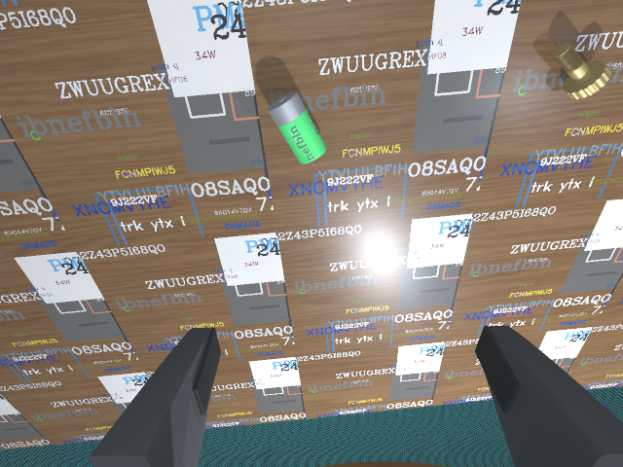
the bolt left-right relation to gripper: right
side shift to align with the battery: left by 23mm
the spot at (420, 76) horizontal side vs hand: right
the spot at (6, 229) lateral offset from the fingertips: left by 297mm
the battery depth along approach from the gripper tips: 191mm
